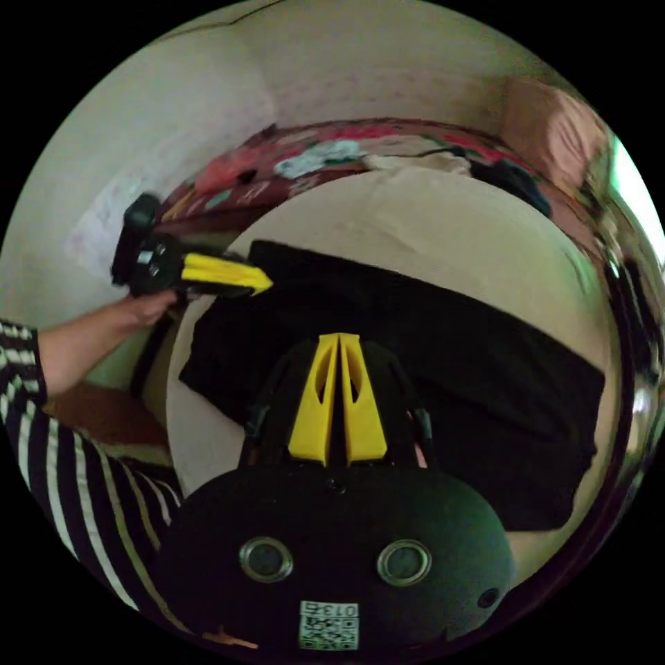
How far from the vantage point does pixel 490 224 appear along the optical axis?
29.0 cm

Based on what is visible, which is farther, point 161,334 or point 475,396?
point 161,334

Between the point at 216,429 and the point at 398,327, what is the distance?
309 mm

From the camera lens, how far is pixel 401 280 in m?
0.272

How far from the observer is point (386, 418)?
0.226 ft

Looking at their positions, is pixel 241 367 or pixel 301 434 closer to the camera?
pixel 301 434

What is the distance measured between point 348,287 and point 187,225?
1.259 metres

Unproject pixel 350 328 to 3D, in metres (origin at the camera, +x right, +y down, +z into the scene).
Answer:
(0.023, -0.011, 0.253)

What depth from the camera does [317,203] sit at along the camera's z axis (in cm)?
41.0

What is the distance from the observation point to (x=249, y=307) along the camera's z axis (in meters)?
0.300

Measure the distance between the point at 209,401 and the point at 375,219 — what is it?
0.447 meters

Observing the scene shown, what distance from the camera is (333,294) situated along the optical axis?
27.9cm

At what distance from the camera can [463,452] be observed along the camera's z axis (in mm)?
175

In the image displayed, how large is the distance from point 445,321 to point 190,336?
454 millimetres

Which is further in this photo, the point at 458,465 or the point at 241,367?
the point at 241,367

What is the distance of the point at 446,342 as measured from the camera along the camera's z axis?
226 millimetres

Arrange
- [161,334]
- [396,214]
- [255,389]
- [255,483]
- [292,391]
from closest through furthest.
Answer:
[255,483], [292,391], [255,389], [396,214], [161,334]

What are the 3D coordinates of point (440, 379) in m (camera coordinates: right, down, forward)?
(0.130, 0.051, 0.213)

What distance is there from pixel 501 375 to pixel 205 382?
0.430 metres

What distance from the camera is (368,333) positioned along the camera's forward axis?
0.247 m

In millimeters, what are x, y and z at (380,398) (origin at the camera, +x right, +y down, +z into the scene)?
(19, 25, 76)

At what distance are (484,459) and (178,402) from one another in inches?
19.31

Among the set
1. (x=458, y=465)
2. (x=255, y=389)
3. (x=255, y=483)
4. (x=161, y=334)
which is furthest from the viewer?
(x=161, y=334)
